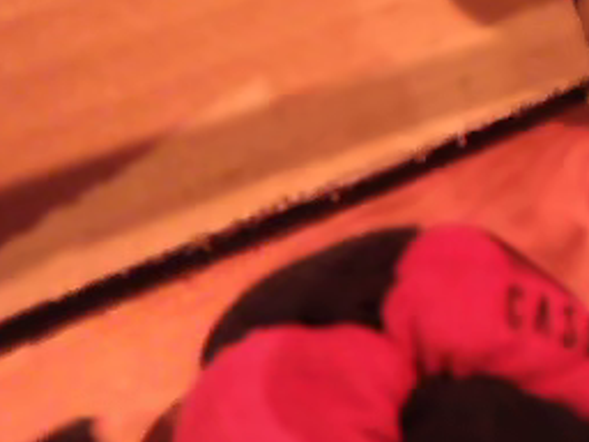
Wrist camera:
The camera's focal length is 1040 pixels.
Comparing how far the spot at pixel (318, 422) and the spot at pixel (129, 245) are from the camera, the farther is the spot at pixel (129, 245).
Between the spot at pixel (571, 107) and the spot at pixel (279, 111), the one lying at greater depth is the spot at pixel (571, 107).
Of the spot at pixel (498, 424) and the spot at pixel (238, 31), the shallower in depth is the spot at pixel (498, 424).
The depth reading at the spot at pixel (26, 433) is 14cm.
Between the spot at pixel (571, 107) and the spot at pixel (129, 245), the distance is 9cm.
